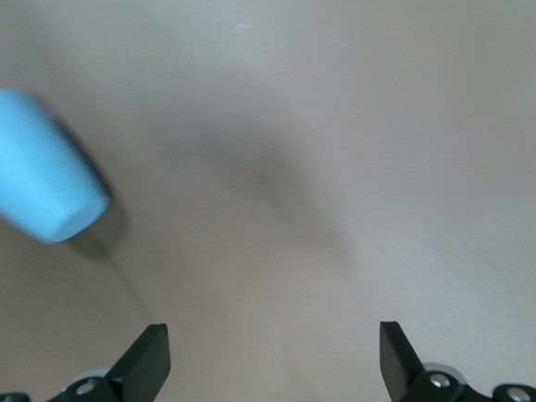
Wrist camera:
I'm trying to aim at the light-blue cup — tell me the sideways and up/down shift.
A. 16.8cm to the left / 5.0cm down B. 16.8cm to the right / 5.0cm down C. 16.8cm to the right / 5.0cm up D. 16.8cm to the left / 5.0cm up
D
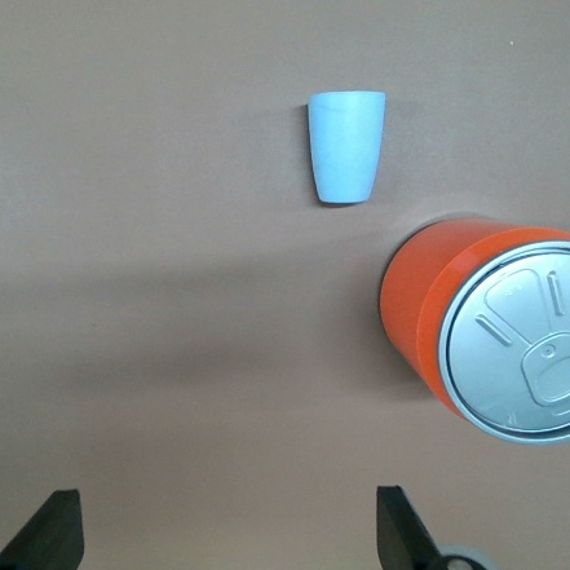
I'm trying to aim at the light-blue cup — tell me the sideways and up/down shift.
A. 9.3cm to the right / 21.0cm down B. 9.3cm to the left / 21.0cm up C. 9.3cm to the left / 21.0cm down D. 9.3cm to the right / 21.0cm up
D
